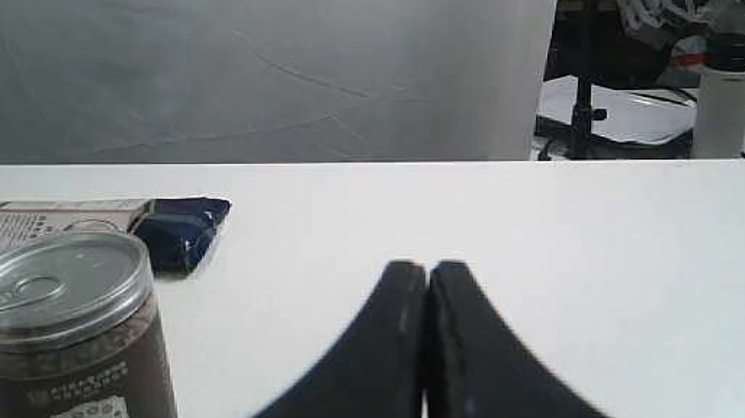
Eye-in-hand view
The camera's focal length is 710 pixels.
To line the gripper up with the dark can, it should move 0.136 m to the left and 0.112 m down.
